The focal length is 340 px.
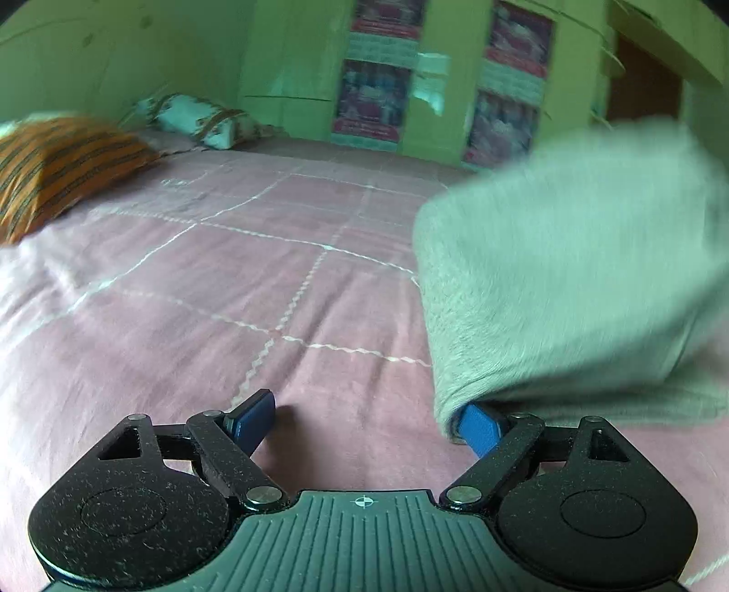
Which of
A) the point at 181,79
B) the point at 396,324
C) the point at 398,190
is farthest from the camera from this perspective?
the point at 181,79

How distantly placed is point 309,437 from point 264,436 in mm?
22

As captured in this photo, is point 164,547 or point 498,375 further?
point 498,375

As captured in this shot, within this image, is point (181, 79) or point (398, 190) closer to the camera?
point (398, 190)

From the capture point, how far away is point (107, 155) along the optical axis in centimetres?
38.9

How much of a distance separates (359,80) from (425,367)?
1.858 meters

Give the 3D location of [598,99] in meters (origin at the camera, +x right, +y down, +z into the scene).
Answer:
(1.654, -1.563, 1.634)

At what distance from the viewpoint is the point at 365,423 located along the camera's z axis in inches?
5.76

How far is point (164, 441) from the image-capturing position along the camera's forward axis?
8.2 cm

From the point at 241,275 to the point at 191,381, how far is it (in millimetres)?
114

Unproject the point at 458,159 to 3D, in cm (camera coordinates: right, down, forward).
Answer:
(50.6, -87.6, 169.9)

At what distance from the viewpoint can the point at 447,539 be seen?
5.0 cm

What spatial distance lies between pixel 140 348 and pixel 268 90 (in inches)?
77.21

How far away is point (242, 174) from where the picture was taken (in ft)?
1.755

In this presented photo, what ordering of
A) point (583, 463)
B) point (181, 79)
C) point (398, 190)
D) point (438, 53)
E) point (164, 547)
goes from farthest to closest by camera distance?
point (438, 53) > point (181, 79) > point (398, 190) > point (583, 463) > point (164, 547)

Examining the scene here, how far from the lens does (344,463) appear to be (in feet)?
0.421

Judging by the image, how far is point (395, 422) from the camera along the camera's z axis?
0.488ft

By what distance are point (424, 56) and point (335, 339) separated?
1.874 m

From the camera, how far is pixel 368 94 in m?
1.550

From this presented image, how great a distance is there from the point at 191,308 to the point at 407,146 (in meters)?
1.796

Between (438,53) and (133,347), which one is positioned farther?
(438,53)

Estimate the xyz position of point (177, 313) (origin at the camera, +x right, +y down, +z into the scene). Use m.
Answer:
(-0.114, -0.002, 0.183)

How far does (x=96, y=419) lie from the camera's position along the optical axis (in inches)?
4.24
